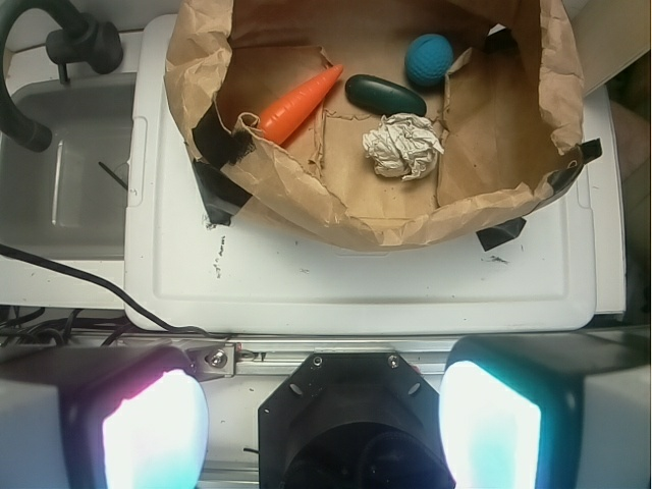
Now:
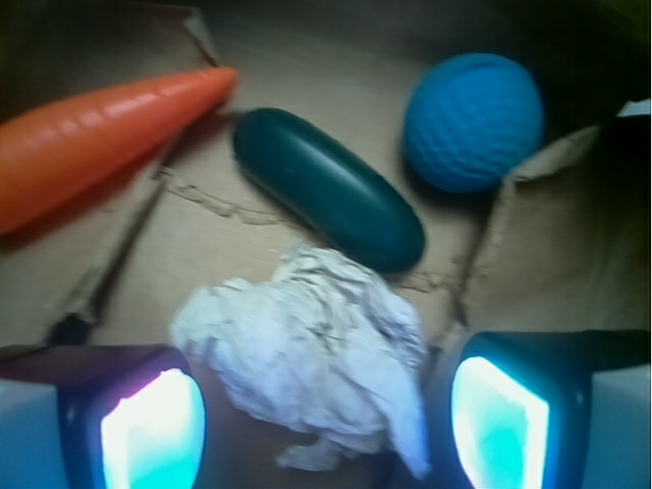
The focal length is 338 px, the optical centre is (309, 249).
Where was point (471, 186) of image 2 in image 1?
[435, 81]
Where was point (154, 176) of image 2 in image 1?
[322, 112]
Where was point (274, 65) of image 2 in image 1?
[347, 57]
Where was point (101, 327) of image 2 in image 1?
[322, 169]
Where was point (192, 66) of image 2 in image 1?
[319, 67]
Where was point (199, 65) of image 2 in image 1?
[322, 66]
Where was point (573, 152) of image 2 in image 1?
[465, 58]
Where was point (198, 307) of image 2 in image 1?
[366, 137]
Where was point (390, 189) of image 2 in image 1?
[408, 90]
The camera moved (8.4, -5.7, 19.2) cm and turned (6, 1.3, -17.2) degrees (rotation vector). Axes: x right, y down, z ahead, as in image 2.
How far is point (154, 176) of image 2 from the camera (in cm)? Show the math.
Match in image 1: (322, 112)
Lens distortion: small
With the camera's turn undone = (322, 112) rotated by (-6, -1.3, 17.2) degrees = (347, 160)
Disparity in x = 347 − 154 = 193 px
Pixels from centre = 347 − 309 = 38 px
Depth = (focal length × move right − pixels from centre × move ahead) / disparity = (338 × 8.4 − 38 × 19.2) / 193 = (2839.2 − 729.6) / 193 = 2109.6 / 193 = 10.9 cm
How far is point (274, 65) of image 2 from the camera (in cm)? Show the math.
Match in image 1: (347, 57)
Lens distortion: small
With the camera's turn undone = (347, 57) rotated by (-6, -1.3, 17.2) degrees = (385, 119)
Disparity in x = 385 − 274 = 111 px
Pixels from centre = 385 − 309 = 76 px
Depth = (focal length × move right − pixels from centre × move ahead) / disparity = (338 × 8.4 − 76 × 19.2) / 111 = (2839.2 − 1459.2) / 111 = 1380 / 111 = 12.4 cm
